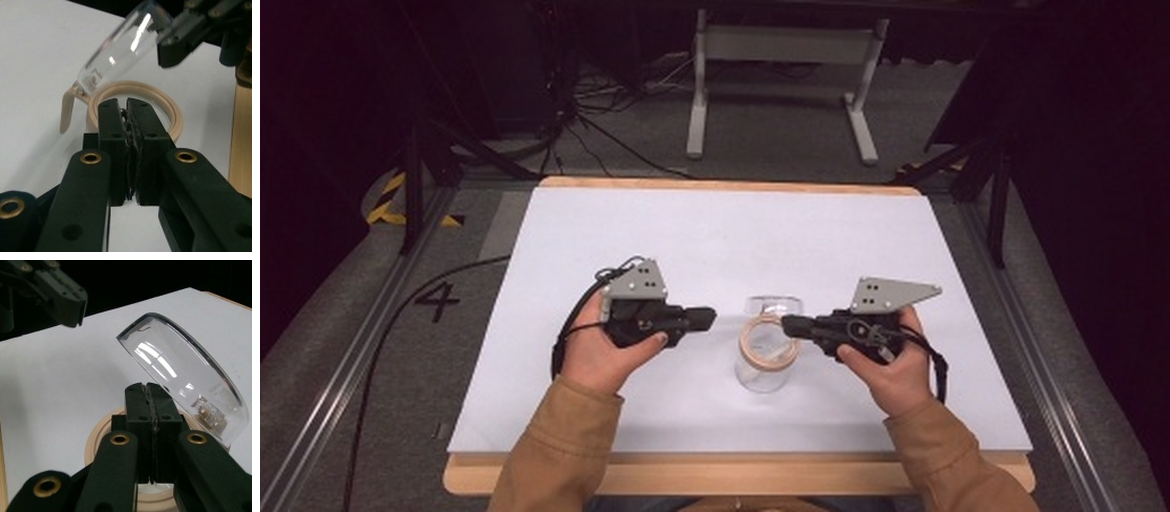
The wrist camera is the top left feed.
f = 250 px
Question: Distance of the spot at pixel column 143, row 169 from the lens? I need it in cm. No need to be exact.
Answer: 8cm.

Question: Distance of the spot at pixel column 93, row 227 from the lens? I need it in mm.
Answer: 50mm.

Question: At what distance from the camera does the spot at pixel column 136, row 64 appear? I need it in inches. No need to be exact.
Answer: 17in.

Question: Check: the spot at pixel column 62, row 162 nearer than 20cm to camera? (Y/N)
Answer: N.

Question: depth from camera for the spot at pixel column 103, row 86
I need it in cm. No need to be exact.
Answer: 21cm.

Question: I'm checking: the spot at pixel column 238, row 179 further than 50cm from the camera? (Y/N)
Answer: N.

